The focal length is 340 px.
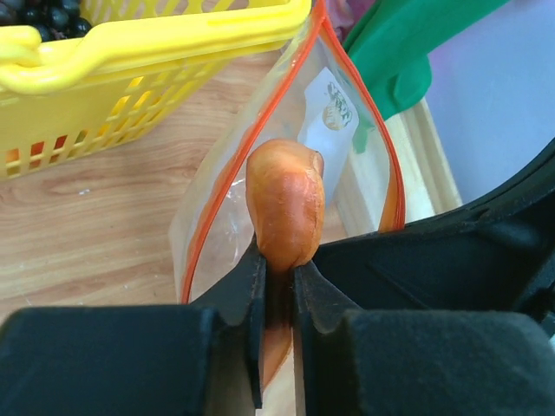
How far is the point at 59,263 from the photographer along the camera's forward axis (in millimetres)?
297

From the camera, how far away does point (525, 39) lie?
49.3 cm

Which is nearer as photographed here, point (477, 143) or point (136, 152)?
point (136, 152)

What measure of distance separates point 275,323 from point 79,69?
109 millimetres

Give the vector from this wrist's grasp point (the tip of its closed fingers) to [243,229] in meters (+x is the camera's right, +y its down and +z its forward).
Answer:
(-0.046, 0.003, 0.255)

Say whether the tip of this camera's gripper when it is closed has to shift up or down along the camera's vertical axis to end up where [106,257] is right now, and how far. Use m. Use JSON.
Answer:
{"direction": "down", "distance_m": 0.026}

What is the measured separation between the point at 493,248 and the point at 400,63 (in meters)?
0.49

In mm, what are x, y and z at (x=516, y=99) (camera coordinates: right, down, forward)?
(361, -173, 516)

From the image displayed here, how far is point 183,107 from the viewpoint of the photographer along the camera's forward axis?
391mm

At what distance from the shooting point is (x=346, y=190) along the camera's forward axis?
47.1 centimetres

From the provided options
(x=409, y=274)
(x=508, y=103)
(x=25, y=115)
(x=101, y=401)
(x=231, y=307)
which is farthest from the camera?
(x=508, y=103)

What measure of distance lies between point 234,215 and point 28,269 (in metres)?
0.20

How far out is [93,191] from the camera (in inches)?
12.69

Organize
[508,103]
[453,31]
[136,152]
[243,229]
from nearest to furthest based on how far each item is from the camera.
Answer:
[136,152] → [243,229] → [453,31] → [508,103]

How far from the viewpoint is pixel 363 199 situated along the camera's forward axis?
45.3 centimetres

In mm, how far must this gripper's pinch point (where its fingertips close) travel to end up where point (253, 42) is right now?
103

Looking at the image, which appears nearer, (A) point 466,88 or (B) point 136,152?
(B) point 136,152

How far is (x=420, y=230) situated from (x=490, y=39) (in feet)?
1.83

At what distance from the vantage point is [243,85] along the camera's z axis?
1.454ft

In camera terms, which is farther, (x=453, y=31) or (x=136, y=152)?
(x=453, y=31)

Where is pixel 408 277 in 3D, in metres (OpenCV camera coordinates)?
(0.049, 0.026, 0.132)

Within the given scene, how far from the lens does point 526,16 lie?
0.49 m

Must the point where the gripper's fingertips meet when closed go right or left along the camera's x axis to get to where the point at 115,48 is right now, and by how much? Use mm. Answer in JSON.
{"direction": "left", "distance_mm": 58}

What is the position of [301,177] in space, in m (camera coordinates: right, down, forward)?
(0.006, -0.011, 0.109)

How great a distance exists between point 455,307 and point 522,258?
0.095 feet

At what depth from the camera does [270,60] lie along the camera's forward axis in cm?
47.6

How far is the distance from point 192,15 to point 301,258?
108 millimetres
